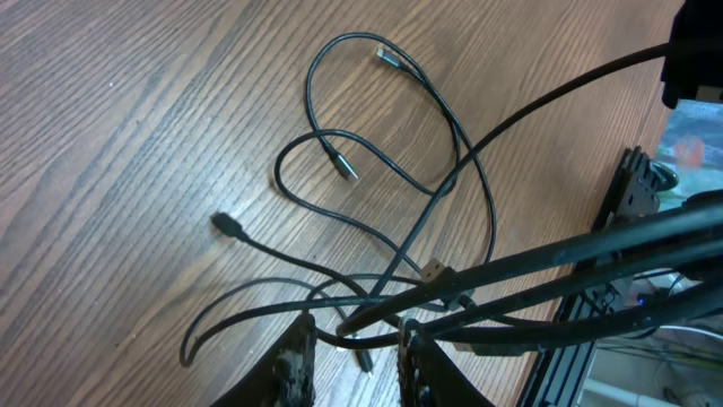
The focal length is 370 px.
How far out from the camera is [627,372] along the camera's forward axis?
173.9cm

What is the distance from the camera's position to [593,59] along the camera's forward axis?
0.531 metres

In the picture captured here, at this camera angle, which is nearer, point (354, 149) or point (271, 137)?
point (271, 137)

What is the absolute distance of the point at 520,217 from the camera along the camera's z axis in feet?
1.441

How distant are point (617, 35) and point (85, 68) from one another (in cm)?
68.7

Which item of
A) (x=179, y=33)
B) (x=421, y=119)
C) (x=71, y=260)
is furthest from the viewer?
(x=421, y=119)

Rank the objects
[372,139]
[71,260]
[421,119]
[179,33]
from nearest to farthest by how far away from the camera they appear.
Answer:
[71,260] → [179,33] → [372,139] → [421,119]

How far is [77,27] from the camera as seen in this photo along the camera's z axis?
277 millimetres

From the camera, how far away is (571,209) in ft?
1.563

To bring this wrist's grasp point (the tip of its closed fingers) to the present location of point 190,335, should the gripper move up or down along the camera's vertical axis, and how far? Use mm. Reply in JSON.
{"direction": "down", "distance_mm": 69}

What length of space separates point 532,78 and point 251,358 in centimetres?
46.1

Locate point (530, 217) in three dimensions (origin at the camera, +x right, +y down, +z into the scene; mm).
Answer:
(204, 16, 446)

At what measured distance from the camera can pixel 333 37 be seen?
36.5cm

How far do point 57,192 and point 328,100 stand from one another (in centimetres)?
22.8

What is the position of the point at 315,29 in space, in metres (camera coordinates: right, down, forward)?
(-0.046, -0.170, 0.358)

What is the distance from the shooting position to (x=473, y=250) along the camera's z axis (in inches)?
15.98

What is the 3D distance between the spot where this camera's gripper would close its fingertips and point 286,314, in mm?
240

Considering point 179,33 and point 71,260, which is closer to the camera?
point 71,260

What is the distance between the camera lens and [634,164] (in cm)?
51.4

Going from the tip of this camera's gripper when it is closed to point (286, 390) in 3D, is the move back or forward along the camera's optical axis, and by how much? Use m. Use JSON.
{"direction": "back", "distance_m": 0.029}

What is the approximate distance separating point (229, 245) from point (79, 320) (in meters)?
0.113

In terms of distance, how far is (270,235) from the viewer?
1.047 ft

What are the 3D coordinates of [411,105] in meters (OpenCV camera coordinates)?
(0.053, -0.105, 0.394)

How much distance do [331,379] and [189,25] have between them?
1.088 ft

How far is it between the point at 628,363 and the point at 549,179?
183.7 centimetres

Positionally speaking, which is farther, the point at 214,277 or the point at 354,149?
the point at 354,149

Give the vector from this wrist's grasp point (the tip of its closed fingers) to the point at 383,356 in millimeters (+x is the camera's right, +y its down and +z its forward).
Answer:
(21, 112, 254)
